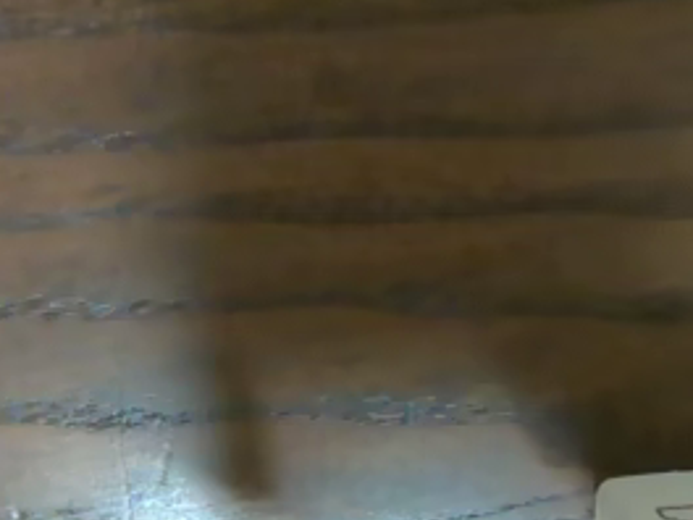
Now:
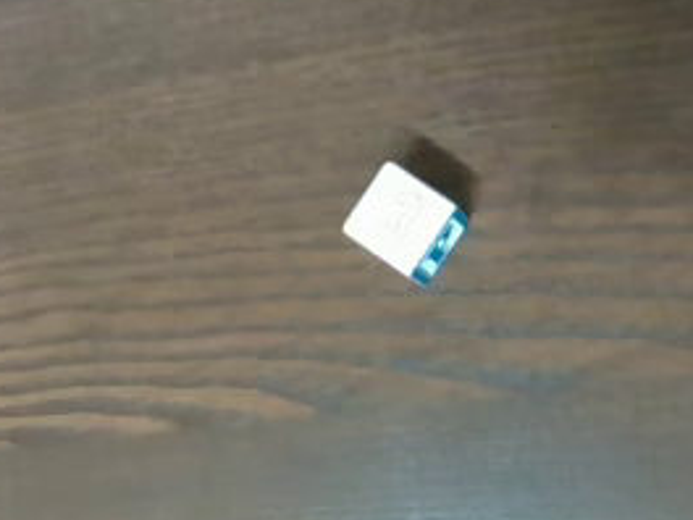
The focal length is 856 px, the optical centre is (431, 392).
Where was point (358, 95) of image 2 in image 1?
out of view
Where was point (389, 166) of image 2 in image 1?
out of view
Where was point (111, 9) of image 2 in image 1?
out of view
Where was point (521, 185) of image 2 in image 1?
out of view
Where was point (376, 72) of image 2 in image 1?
out of view
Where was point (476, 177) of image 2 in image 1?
out of view
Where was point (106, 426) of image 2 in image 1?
out of view
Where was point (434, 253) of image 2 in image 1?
out of view
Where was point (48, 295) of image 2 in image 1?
out of view
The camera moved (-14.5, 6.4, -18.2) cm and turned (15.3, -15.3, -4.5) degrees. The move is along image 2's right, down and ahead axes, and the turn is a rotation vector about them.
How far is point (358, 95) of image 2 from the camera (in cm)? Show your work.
Match in image 1: out of view, so can't triangulate
Estimated depth ≈ 33.3 cm
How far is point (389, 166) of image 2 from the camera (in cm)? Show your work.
Match in image 1: out of view, so can't triangulate
Estimated depth ≈ 29.8 cm
